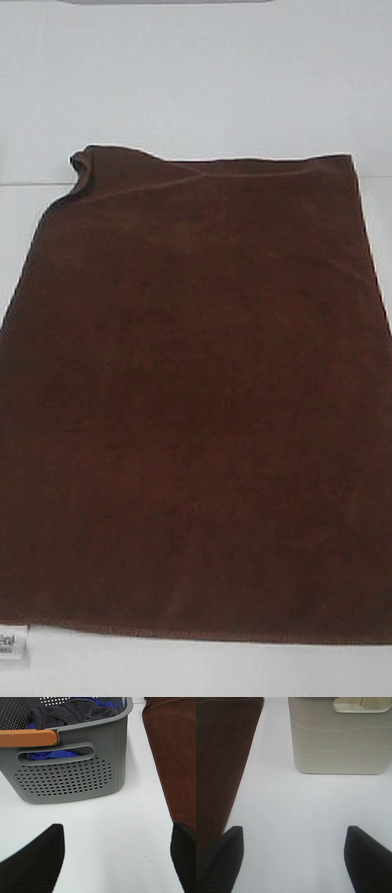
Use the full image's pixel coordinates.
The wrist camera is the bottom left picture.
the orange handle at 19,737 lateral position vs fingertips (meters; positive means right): -0.131
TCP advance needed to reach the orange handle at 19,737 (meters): 0.189
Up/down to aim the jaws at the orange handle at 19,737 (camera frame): up
